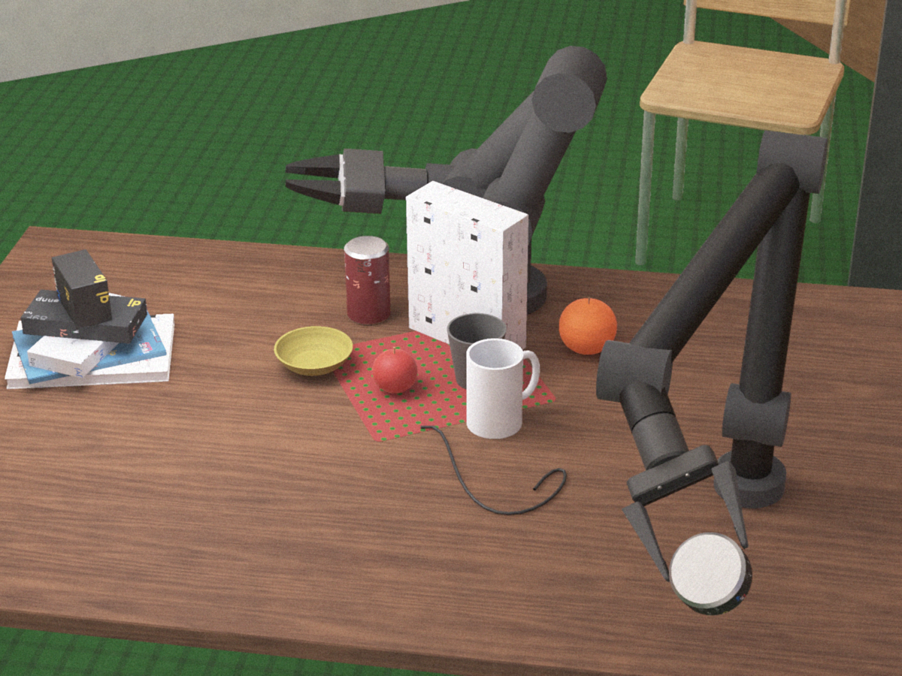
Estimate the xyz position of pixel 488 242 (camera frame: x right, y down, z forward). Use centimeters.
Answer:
(5.2, -13.4, 243.9)

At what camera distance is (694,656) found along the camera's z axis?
2016 millimetres

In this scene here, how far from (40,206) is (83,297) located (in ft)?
8.010

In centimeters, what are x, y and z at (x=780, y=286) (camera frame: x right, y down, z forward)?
(40.6, -6.3, 215.1)

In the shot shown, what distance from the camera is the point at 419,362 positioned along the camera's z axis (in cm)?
254.1

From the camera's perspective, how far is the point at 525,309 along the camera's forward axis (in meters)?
2.535

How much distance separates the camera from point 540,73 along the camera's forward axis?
5531 mm

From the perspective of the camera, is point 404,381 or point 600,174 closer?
point 404,381

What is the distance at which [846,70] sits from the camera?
5.531m

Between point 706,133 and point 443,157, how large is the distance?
2.594ft

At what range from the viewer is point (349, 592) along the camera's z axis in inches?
83.24

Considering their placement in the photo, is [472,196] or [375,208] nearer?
[472,196]

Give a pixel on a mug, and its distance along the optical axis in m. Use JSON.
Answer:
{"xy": [497, 387], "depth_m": 2.334}

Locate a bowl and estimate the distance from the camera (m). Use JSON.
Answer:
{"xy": [313, 350], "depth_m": 2.561}

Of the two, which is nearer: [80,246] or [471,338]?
[471,338]

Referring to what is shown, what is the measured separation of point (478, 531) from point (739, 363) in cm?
54.2

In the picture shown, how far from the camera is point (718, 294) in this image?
2055mm

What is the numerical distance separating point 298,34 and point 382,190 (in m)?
3.278

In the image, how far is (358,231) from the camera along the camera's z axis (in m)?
4.664
